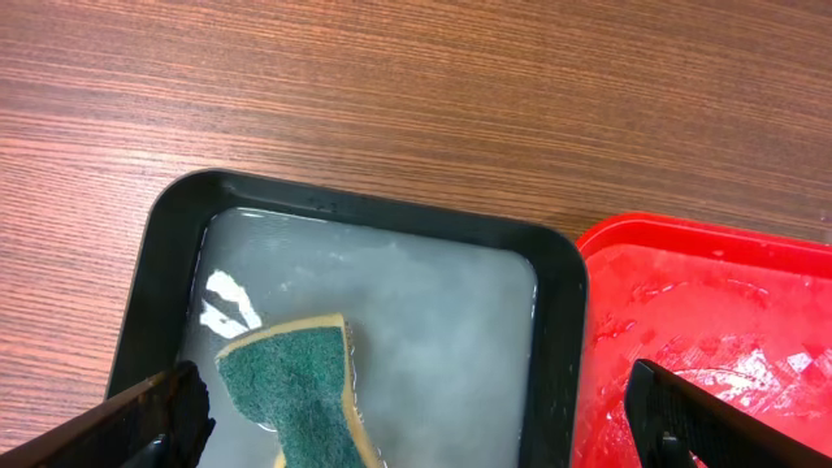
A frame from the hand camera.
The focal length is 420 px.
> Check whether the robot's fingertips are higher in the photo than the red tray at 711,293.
No.
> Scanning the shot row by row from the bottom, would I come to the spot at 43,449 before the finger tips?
Yes.
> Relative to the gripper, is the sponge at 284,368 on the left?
Yes.
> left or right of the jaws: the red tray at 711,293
Right.
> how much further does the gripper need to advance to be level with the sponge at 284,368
6.2 cm.
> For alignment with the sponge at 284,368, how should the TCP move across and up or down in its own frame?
5.5 cm to the left; 5.5 cm down.
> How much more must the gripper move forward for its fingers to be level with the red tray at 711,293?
12.3 cm.
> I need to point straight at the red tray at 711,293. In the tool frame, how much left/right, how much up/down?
16.3 cm to the right; 5.8 cm down.
